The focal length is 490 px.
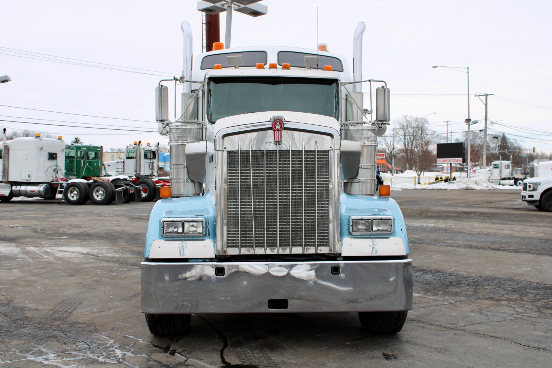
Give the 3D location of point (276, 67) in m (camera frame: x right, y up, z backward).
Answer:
(0.00, 1.40, -5.91)

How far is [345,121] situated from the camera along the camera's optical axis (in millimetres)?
6027

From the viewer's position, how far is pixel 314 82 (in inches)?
232

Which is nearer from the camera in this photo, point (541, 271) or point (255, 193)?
point (255, 193)

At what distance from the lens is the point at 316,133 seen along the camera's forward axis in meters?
4.27

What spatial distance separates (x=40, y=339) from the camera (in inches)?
183

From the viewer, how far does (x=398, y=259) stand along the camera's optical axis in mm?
4180

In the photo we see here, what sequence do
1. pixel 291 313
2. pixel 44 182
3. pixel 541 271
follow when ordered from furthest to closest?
1. pixel 44 182
2. pixel 541 271
3. pixel 291 313

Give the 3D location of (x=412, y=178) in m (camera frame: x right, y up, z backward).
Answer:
(17.86, 0.66, -64.38)

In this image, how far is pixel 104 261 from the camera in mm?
8789

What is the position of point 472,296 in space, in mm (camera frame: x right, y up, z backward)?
(2501, -1429, -6246)

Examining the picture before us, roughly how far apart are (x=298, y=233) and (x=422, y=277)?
3898mm

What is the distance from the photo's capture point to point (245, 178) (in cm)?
420

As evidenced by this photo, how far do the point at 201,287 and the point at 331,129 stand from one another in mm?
1743

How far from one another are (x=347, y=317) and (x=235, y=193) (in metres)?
2.08

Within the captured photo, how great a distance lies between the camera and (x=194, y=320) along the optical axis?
5160 millimetres

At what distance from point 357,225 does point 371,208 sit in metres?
0.25

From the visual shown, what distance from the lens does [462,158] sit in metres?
53.1

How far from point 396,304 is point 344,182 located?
187cm

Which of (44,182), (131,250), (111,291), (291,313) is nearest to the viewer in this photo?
(291,313)

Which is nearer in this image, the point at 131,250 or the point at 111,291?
the point at 111,291

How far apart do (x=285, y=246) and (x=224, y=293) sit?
645 mm

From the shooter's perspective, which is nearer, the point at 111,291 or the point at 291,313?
the point at 291,313
